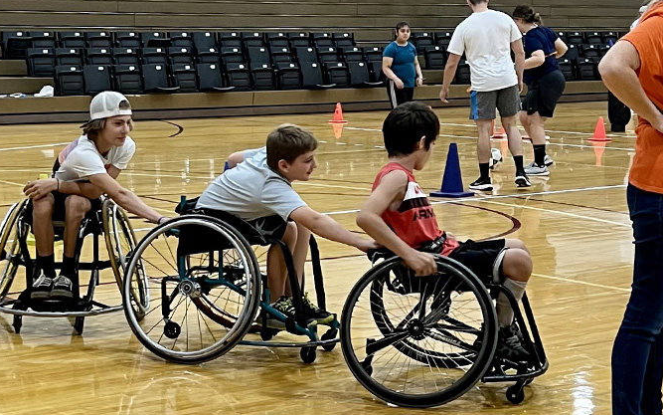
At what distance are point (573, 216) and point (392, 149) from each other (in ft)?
16.1

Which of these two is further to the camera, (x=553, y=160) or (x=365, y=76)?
(x=365, y=76)

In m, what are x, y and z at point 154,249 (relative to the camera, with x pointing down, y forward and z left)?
(0.25, 7.32, 1.06)

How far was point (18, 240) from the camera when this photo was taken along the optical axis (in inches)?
213

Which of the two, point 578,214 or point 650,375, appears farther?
point 578,214

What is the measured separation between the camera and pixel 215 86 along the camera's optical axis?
18.4m

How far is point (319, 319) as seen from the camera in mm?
4941

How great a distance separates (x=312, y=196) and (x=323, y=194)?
0.14 meters

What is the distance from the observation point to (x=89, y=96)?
17030 millimetres

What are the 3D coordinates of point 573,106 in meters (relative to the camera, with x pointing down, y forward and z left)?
(-1.72, 21.23, -4.11)

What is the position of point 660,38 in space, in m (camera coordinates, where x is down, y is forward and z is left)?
(-0.50, 3.65, -0.96)

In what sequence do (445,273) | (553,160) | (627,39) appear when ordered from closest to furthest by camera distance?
(627,39) → (445,273) → (553,160)

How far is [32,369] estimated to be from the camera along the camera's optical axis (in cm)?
483

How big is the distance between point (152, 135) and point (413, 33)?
831 centimetres

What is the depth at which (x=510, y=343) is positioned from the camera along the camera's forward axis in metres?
4.56

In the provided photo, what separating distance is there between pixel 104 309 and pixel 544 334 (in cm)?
196

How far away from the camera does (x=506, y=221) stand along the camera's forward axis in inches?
347

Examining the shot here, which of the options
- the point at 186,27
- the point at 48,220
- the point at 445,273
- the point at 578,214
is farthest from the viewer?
the point at 186,27

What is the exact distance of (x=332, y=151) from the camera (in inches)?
529

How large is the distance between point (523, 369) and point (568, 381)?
1.11ft

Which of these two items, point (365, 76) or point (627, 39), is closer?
point (627, 39)

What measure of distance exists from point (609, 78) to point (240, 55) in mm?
15751

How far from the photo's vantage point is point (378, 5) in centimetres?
2232
